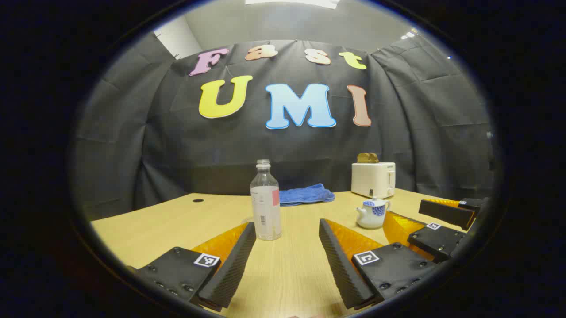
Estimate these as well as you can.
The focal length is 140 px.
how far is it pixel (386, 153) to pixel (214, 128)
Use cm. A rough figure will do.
108 centimeters
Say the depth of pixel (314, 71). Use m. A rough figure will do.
0.76 meters
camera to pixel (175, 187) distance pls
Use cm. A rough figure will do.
75 centimeters
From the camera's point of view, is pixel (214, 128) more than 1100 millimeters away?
Nope
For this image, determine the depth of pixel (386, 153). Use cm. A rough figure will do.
74 centimeters
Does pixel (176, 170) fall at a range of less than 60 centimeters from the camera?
Nope
